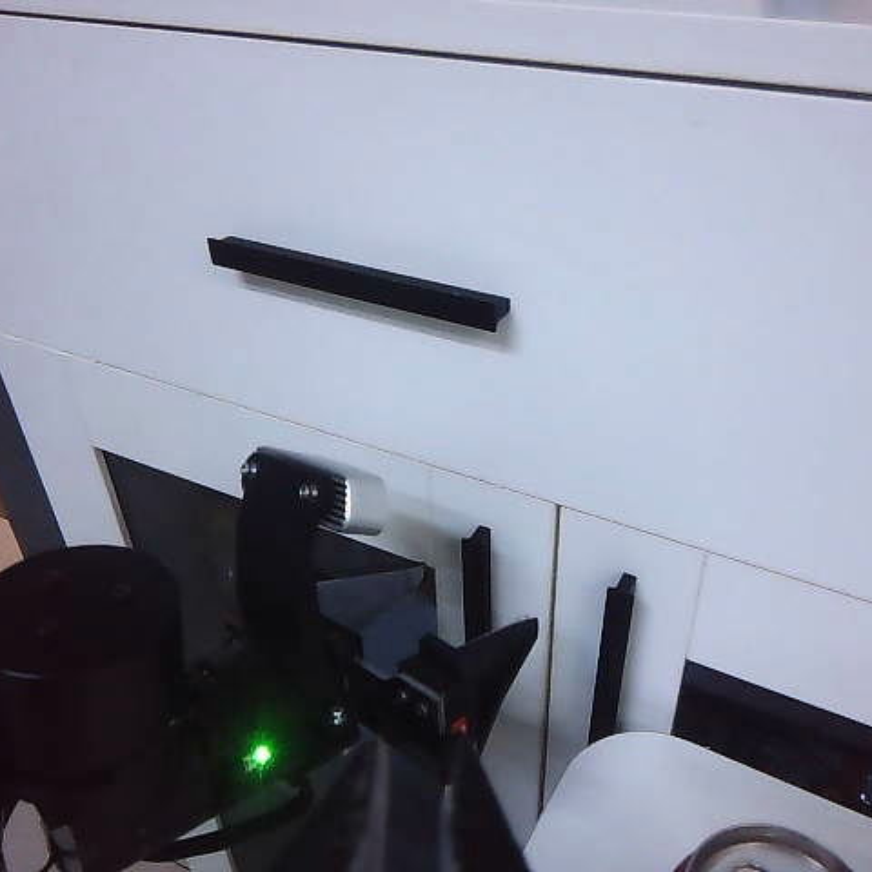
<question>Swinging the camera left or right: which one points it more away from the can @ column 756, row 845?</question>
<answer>left</answer>
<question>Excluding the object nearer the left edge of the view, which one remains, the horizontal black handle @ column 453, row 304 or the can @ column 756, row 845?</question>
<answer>the can</answer>
